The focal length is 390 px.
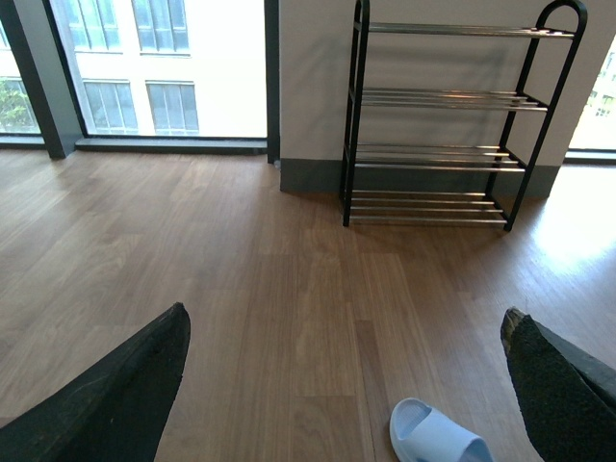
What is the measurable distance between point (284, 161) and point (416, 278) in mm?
618

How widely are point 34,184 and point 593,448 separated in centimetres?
168.3

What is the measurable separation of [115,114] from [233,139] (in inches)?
22.30

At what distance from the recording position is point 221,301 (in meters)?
0.840

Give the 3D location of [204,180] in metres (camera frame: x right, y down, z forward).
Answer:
(-0.379, -0.205, 1.414)

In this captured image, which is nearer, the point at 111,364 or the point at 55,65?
the point at 111,364

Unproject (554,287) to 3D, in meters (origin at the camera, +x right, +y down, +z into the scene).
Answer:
(0.582, 0.120, 0.896)

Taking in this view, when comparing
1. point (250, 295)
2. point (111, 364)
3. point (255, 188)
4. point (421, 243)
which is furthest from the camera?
point (255, 188)

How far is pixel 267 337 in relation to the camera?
2.472ft

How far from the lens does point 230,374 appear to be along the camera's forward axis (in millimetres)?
681

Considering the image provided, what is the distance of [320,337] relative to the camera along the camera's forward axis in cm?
75.8

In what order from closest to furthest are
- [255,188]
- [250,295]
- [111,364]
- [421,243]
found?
[111,364], [250,295], [421,243], [255,188]

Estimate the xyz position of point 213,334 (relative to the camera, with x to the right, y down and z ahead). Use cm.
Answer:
(-18.6, 19.4, 75.7)

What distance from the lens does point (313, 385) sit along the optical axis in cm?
66.7

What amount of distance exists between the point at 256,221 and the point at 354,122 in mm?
398

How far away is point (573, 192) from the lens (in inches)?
52.75

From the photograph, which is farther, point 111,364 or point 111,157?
point 111,157

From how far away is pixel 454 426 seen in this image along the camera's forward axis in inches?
21.25

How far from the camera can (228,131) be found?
1804 millimetres

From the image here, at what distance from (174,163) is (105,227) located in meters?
0.537

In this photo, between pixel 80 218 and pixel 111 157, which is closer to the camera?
pixel 80 218

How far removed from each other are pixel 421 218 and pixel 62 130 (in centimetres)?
146.5

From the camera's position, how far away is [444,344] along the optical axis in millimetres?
744
